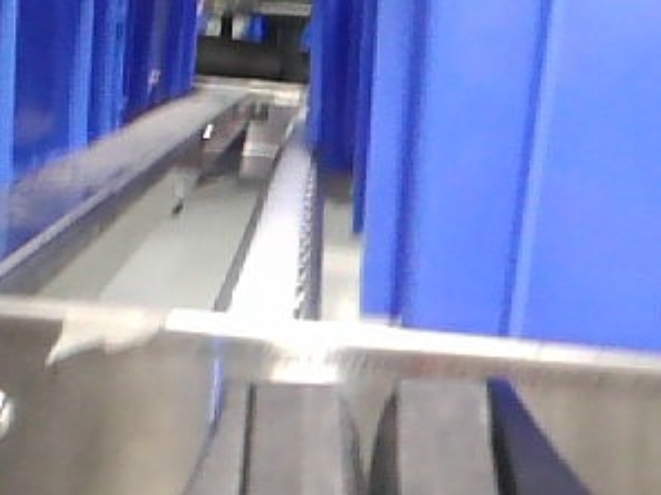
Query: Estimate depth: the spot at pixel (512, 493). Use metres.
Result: About 0.095m.
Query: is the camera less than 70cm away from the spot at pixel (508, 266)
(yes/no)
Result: Yes.
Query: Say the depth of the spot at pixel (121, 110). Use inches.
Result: About 28.3in.
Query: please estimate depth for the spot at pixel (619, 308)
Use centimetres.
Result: About 28.2cm.
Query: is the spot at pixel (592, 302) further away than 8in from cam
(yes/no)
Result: Yes.
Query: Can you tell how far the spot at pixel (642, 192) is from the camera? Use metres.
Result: About 0.273m.
